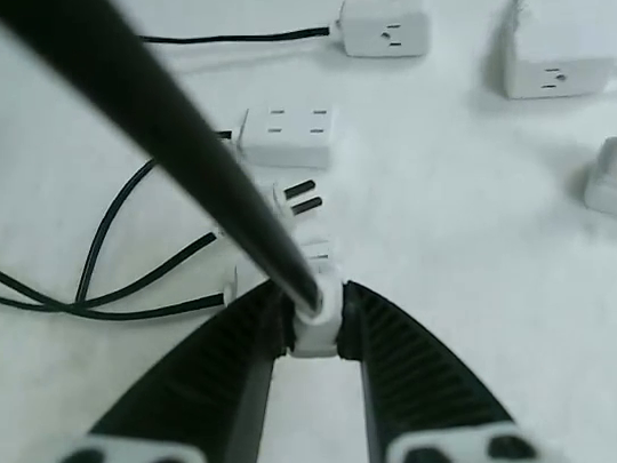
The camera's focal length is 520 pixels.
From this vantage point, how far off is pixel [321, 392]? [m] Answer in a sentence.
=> Pixel [321, 392] sits 0.222 m from the camera.
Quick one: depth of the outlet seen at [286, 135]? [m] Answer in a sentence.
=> From where the picture was taken, the outlet seen at [286, 135] is about 0.253 m away.
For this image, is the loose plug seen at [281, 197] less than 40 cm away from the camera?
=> Yes.
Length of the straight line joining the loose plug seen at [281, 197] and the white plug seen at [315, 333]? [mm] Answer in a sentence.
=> The straight-line distance between the loose plug seen at [281, 197] and the white plug seen at [315, 333] is 133 mm.
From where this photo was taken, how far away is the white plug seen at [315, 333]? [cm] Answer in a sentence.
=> Measured from the camera, the white plug seen at [315, 333] is 12.2 cm away.
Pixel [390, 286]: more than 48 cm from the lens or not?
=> No.
